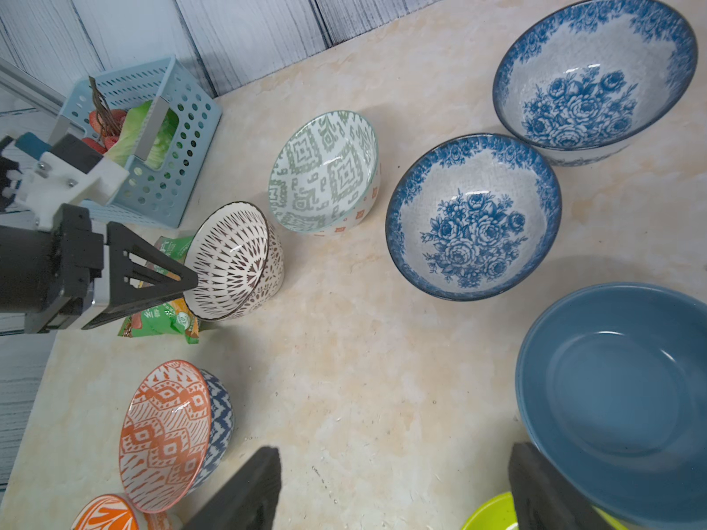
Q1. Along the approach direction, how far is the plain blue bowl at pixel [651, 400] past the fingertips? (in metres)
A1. Approx. 0.069m.

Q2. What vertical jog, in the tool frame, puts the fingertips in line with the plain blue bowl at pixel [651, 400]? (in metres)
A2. Move 0.056m down.

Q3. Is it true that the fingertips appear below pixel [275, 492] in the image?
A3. No.

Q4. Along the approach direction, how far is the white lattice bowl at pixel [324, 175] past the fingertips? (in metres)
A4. Approx. 0.295m.

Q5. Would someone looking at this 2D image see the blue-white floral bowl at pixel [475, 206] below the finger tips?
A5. No.

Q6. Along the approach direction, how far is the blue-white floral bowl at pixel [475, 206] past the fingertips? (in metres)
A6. Approx. 0.195m.

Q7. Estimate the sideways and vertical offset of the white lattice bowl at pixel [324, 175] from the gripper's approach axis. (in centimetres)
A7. Shift 7.9cm left and 3.1cm up.

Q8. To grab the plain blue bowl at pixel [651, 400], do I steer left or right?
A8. The answer is right.

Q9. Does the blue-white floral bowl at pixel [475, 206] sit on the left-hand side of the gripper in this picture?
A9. No.

